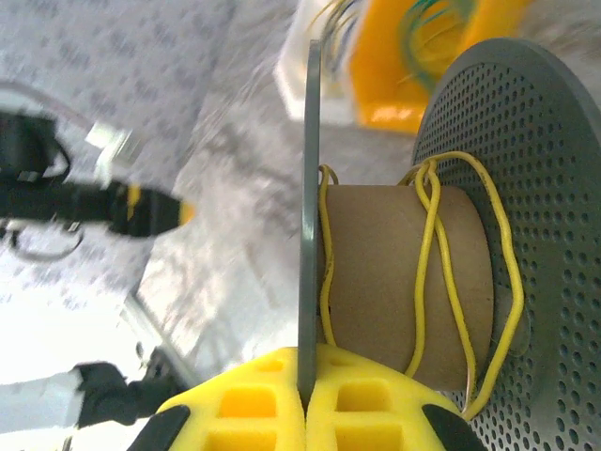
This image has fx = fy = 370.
- How far from the camera would you say the point at (131, 73) is? Use a full sentence.
- The range from the camera to the point at (131, 73) is 713mm.
- Please tell me the depth of the point at (47, 85) as seen from the camera. Use a full sentence.
- Looking through the camera, the point at (47, 85) is about 635mm away.
- how far past the point at (12, 140) is the point at (238, 143), depth-wise
Use a full sentence.
- The camera's distance to the point at (238, 143) is greater than its distance to the point at (12, 140) by 265mm.
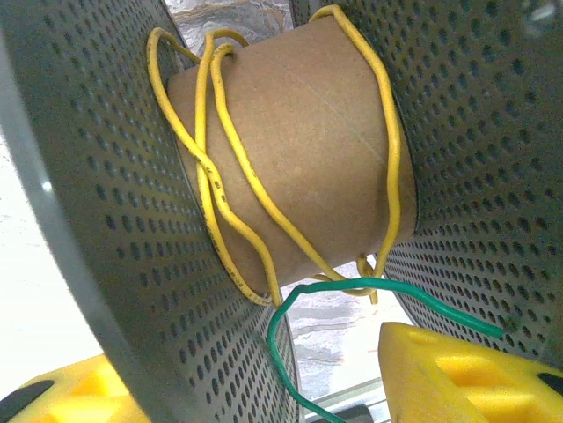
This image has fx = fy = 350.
- How far from the camera would you say the spool near (299, 150) is? Use a full sentence.
- The range from the camera to the spool near (299, 150) is 114mm.
- Please tell me the depth of the point at (256, 139) as seen from the camera. Use a full sentence.
- Looking through the camera, the point at (256, 139) is about 114mm away.
- how far past the point at (311, 114) is the point at (7, 293), depth-wise
Use a full sentence.
- The camera's distance to the point at (7, 293) is greater than its distance to the point at (311, 114) by 139mm.
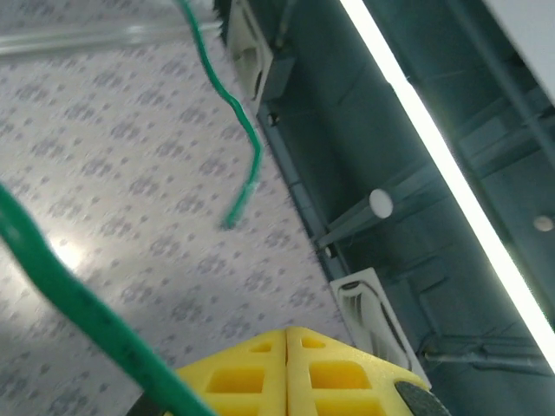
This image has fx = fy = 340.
- How far from the camera would you say the point at (159, 335) is? Use a full sentence.
- The range from the camera to the point at (159, 335) is 543mm.
- Please tell me the depth of the point at (348, 87) as seen from the camera. Use a full sentence.
- Looking through the camera, the point at (348, 87) is about 2936mm away.
- how far past the point at (237, 224) is the point at (359, 247), depth-wise
Use a full sentence.
- The camera's distance to the point at (359, 247) is greater than its distance to the point at (237, 224) by 2634mm.
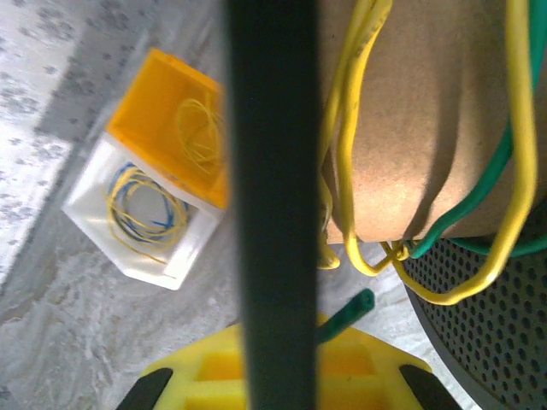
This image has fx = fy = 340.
- How far from the camera would you say the white bin near (128, 213) is? Use a full sentence.
- The range from the camera to the white bin near (128, 213) is 460mm.
- Please tell me the depth of the orange bin near (167, 111) as seen from the camera. Use a full sentence.
- Looking through the camera, the orange bin near (167, 111) is about 465mm away.
- how far past the point at (217, 88) is the point at (58, 173), depth-wise
Use a full sentence.
- The camera's distance to the point at (58, 173) is greater than its distance to the point at (217, 88) by 192mm.
